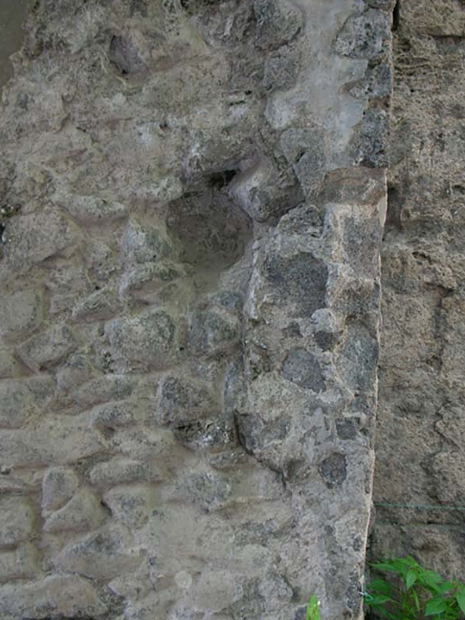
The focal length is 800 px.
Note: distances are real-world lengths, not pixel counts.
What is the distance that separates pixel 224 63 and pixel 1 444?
3.95 ft

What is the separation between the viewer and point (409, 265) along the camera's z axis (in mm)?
2658

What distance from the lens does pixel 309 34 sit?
2.06 meters

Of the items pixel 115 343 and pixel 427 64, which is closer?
pixel 115 343

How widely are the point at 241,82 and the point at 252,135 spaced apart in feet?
0.51

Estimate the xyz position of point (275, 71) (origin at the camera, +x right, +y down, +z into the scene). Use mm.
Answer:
(112, -621, 2093)

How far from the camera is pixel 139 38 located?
218 centimetres

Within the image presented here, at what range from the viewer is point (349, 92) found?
204cm

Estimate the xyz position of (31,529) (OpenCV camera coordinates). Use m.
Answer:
(-0.55, 0.60, 2.18)

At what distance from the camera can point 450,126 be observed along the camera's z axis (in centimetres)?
265

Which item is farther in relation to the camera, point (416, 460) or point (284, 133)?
point (416, 460)

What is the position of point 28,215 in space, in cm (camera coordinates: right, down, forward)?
(-56, -26, 218)

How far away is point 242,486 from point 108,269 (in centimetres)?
69

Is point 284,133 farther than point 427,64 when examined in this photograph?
No

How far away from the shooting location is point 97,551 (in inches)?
84.3

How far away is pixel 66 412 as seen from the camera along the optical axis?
2.18 meters

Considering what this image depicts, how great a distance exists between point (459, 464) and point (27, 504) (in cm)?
142

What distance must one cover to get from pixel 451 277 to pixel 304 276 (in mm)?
827

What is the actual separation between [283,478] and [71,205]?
3.03ft

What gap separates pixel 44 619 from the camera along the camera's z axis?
215cm

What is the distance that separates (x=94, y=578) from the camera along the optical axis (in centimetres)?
215
